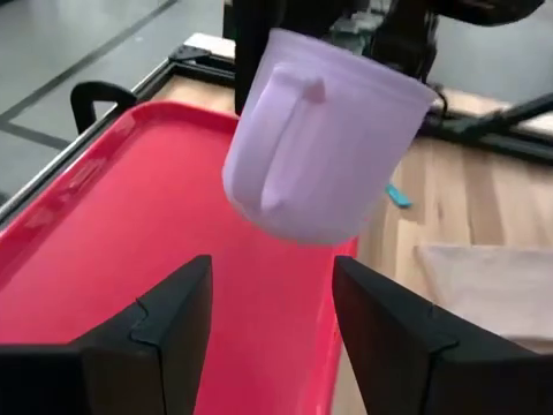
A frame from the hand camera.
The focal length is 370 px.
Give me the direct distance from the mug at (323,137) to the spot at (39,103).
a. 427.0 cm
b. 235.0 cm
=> b. 235.0 cm
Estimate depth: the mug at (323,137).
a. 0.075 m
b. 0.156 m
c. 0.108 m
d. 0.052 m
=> b. 0.156 m
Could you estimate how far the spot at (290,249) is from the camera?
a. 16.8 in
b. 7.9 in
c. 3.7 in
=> a. 16.8 in
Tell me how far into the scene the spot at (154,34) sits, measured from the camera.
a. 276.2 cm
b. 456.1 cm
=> a. 276.2 cm
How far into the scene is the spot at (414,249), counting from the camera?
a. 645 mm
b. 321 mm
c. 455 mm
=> c. 455 mm
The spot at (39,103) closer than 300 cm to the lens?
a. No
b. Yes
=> b. Yes
